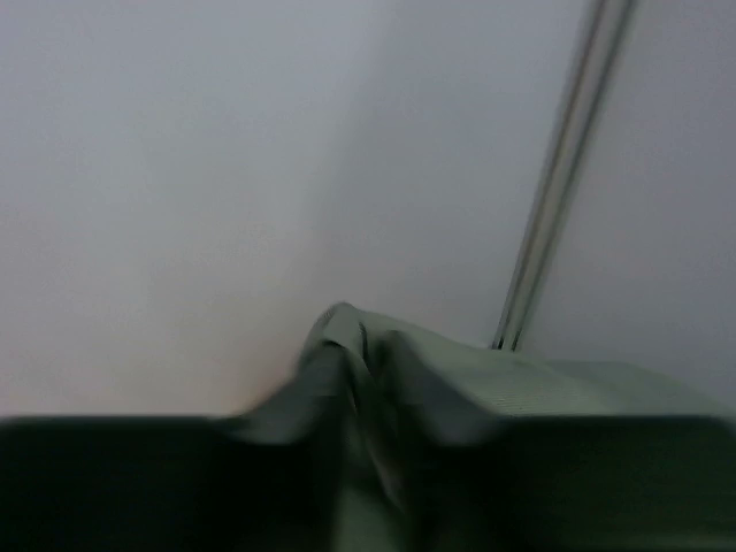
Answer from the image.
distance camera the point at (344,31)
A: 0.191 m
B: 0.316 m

B

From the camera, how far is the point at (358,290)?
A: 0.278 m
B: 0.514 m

B

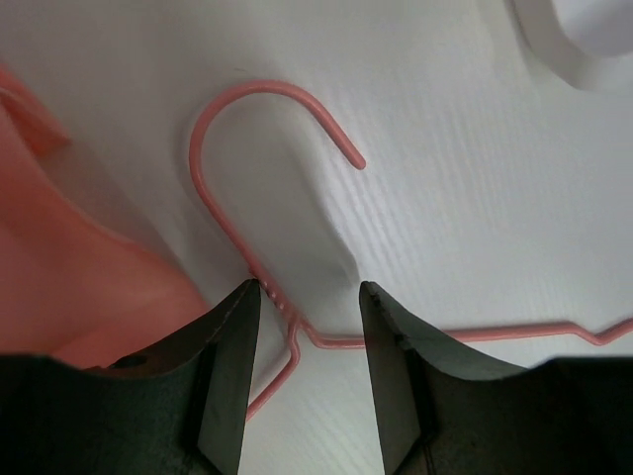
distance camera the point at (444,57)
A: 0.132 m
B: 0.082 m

A

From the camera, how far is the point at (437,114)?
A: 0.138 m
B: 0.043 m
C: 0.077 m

A

